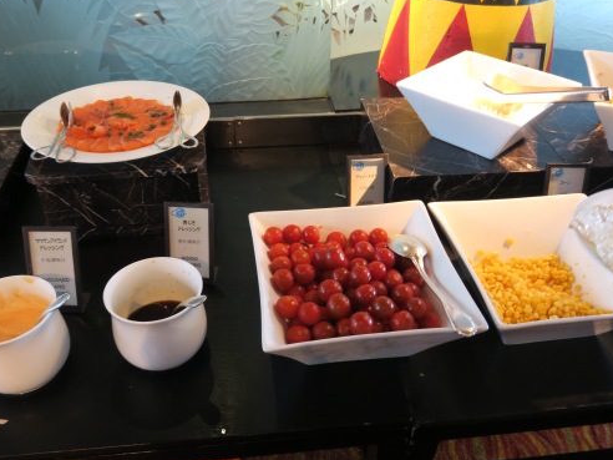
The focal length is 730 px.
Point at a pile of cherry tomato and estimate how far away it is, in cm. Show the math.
Location: (343, 284)
Edge pixels: (269, 264), (436, 314)
Apparent size = √((436 − 269)² + (314 − 264)²) = 174 px
Real size ≈ 20.6 cm
Distance = focal length × real size ÷ apparent size = 730 × 20.6 ÷ 174 = 86.4 cm
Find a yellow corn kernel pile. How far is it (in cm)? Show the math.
Location: (531, 288)
Edge pixels: (474, 269), (611, 311)
Apparent size = √((611 − 474)² + (311 − 269)²) = 143 px
Real size ≈ 18.1 cm
Distance = focal length × real size ÷ apparent size = 730 × 18.1 ÷ 143 = 92.4 cm
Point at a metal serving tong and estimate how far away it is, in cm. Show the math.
Location: (545, 92)
Edge pixels: (482, 82), (611, 96)
Apparent size = √((611 − 482)² + (96 − 82)²) = 130 px
Real size ≈ 19.0 cm
Distance = focal length × real size ÷ apparent size = 730 × 19.0 ÷ 130 = 106.7 cm
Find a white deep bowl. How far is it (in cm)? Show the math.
Location: (369, 342)
Edge pixels: (259, 279), (466, 289)
Apparent size = √((466 − 259)² + (289 − 279)²) = 207 px
Real size ≈ 24.2 cm
Distance = focal length × real size ÷ apparent size = 730 × 24.2 ÷ 207 = 85.3 cm
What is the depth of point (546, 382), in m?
0.853
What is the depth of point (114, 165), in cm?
102.6
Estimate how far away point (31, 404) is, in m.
0.818
